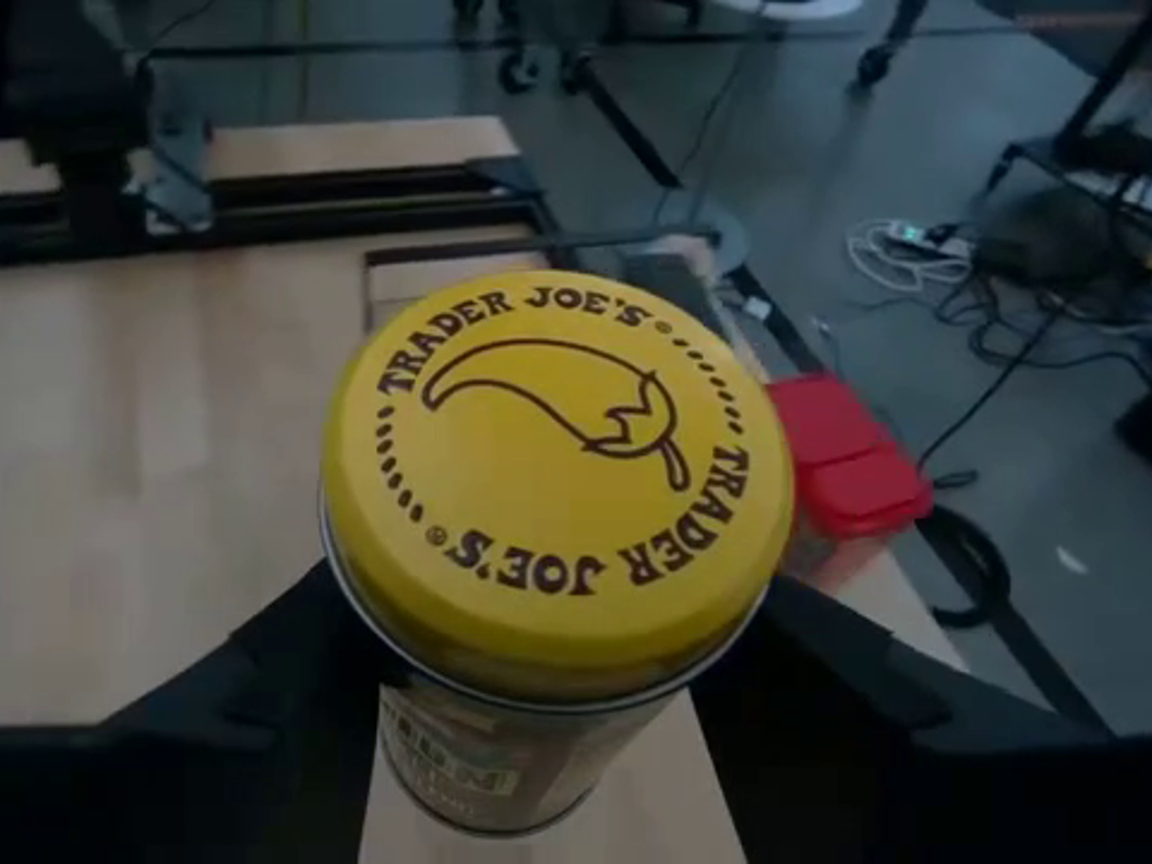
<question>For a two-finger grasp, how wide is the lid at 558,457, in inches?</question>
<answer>About 1.8 in.</answer>
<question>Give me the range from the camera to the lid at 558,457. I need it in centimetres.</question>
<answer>About 7.5 cm.</answer>
